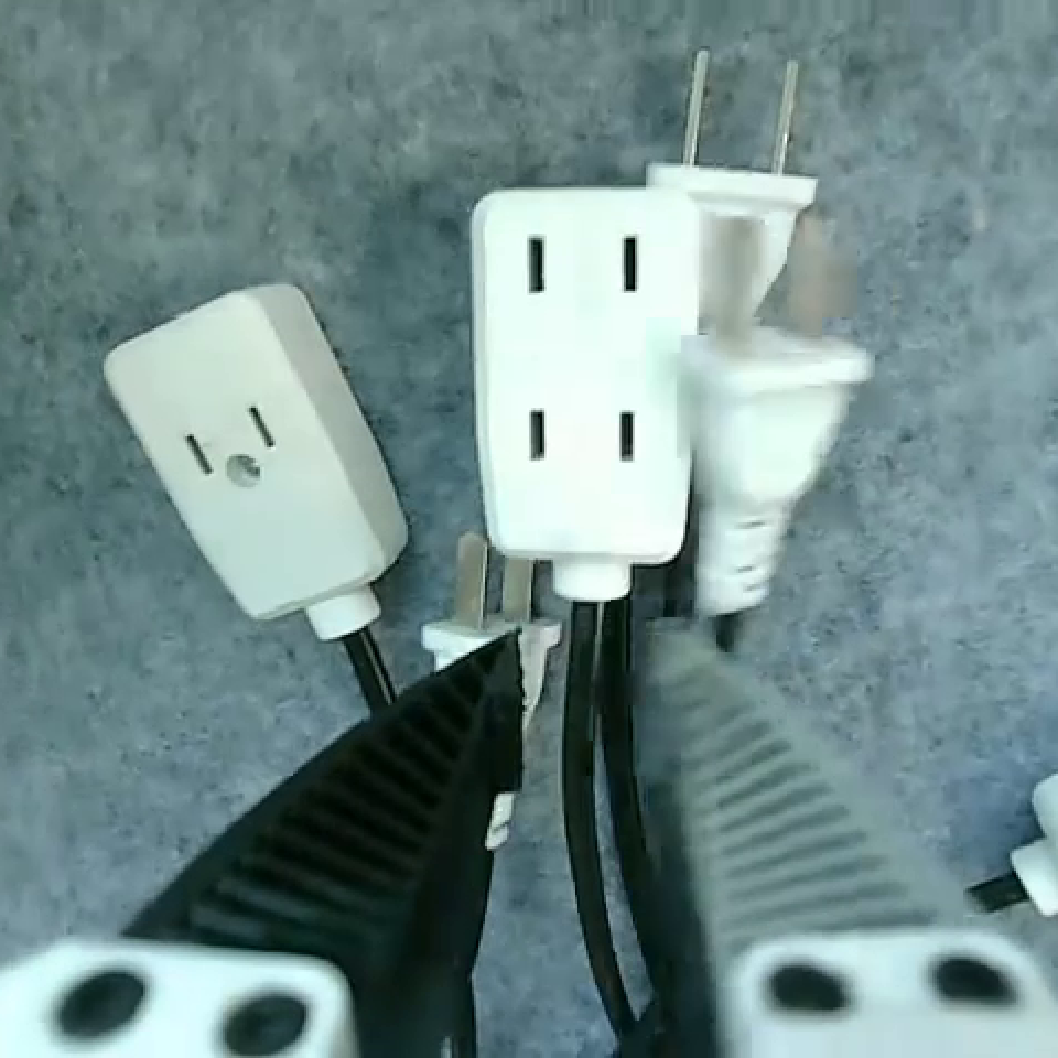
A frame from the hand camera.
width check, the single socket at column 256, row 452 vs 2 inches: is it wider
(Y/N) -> N
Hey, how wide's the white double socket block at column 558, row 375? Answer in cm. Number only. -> 2.8
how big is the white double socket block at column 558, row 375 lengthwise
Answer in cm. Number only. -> 5.7
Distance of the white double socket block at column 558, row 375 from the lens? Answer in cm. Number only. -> 13.5
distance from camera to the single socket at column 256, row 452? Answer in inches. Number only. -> 6.0
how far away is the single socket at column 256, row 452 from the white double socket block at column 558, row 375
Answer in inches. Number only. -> 2.0
